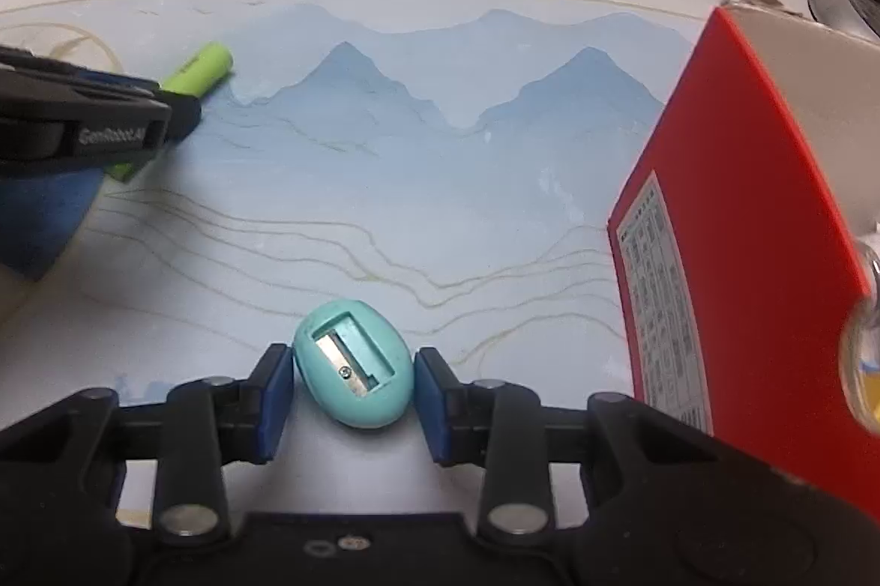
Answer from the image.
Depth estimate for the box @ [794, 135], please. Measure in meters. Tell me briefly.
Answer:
That's 0.100 m.
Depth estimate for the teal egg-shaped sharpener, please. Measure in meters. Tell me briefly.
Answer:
That's 0.141 m.
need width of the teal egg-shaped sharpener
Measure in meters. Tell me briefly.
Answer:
I'd say 0.027 m.
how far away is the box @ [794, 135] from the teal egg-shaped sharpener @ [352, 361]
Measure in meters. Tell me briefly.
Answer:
About 0.124 m, straight-line.
